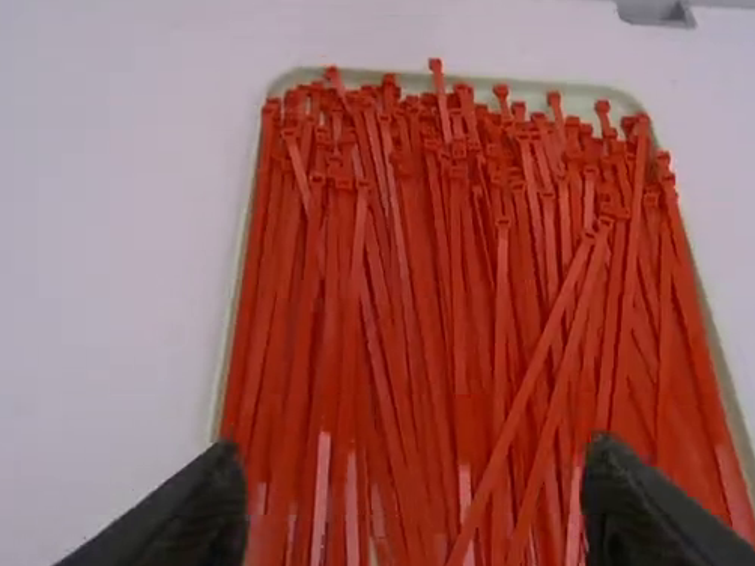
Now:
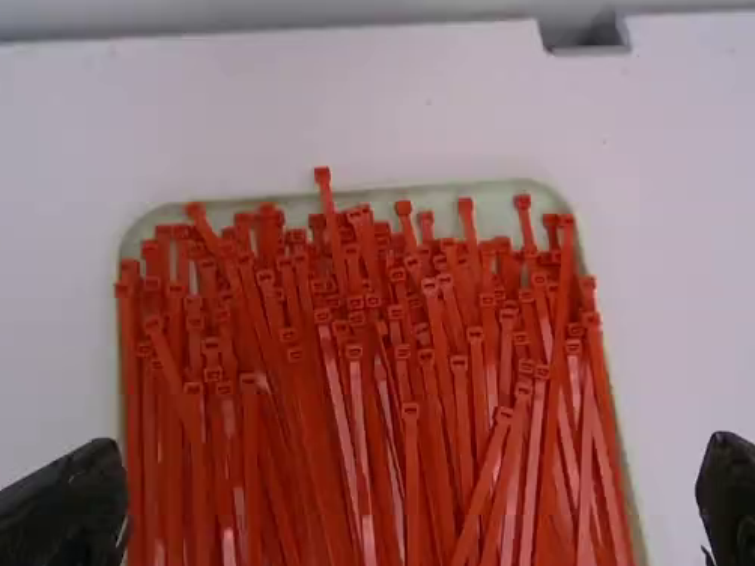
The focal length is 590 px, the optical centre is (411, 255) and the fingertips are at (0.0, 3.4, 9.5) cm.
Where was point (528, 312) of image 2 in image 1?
[609, 172]
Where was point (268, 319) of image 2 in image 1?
[384, 149]
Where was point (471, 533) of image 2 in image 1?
[555, 323]
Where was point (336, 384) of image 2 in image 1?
[437, 198]
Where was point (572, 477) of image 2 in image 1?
[652, 304]
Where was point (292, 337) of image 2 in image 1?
[403, 165]
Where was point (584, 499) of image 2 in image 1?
[664, 321]
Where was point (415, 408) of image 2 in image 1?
[507, 220]
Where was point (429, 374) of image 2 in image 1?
[520, 199]
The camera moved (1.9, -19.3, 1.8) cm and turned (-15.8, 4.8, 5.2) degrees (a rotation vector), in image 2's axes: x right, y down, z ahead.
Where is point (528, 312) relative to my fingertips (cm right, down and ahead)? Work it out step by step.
Same point in image 1: (609, 172)
Lens distortion: small
Corrected for the turn = (609, 172) rotated by (15.8, -4.8, -5.2) degrees = (553, -18)
Parallax in y = -18 - 312 = -330 px
Pixels from centre = -18 - 255 = -273 px
Depth = (focal length × move down - pixels from centre × move ahead) / parallax = (590 × (-19.3) - (-273) × 1.8) / (-330) = (-11387 - (-491.4)) / (-330) = -10895.6 / (-330) = 33.0 cm
Right of the camera = (x - centre x) × depth / focal length = (528 - 411) × 33.0 / 590 = 6.5 cm
Down from the camera = (y - centre y) × depth / focal length = (312 - 255) × 33.0 / 590 = 3.2 cm
Offset = (right, down, depth) - fingertips = (6.5, 3.2, 33.0) - (0.0, 3.4, 9.5) = (6.5, -0.2, 23.5) cm
Would the fingertips close on that exact spot? no
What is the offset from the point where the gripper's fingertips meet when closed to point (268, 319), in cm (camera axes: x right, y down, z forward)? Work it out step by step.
Same point in image 1: (384, 149)
Lens distortion: small
Corrected for the turn = (384, 149) rotated by (15.8, -4.8, -5.2) degrees = (311, -28)
Parallax in y = -28 - 319 = -347 px
Pixels from centre = -28 - 255 = -283 px
Depth = (focal length × move down - pixels from centre × move ahead) / parallax = (590 × (-19.3) - (-283) × 1.8) / (-347) = (-11387 - (-509.4)) / (-347) = -10877.6 / (-347) = 31.3 cm
Right of the camera = (x - centre x) × depth / focal length = (268 - 411) × 31.3 / 590 = -7.6 cm
Down from the camera = (y - centre y) × depth / focal length = (319 - 255) × 31.3 / 590 = 3.4 cm
Offset = (right, down, depth) - fingertips = (-7.6, 3.4, 31.3) - (0.0, 3.4, 9.5) = (-7.6, 0.0, 21.8) cm
Would the fingertips close on that exact spot? no
